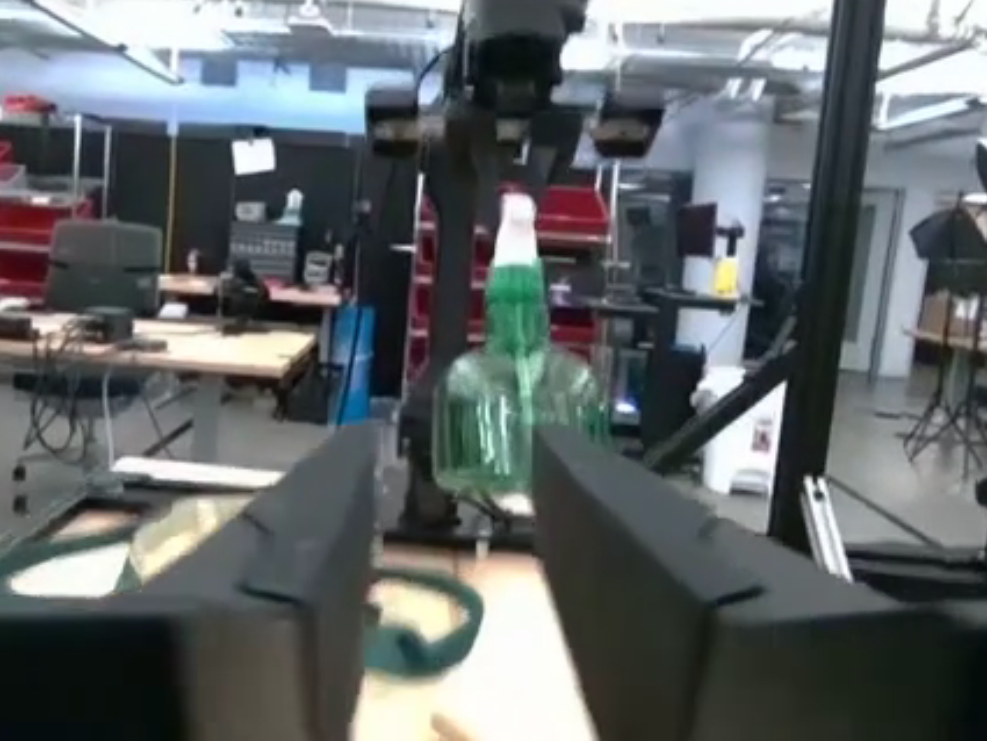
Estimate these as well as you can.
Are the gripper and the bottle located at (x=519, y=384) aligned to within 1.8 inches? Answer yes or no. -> No
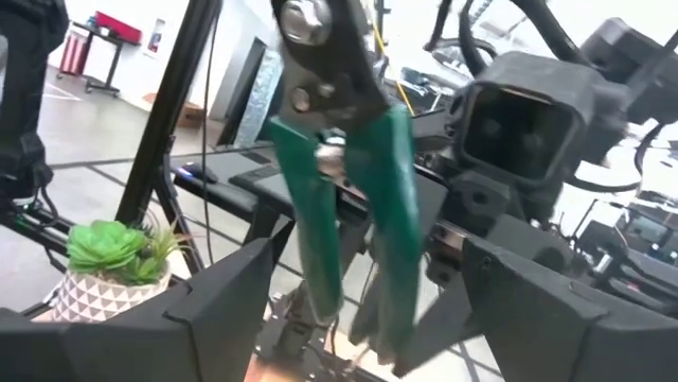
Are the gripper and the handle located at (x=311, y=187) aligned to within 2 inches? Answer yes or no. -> Yes
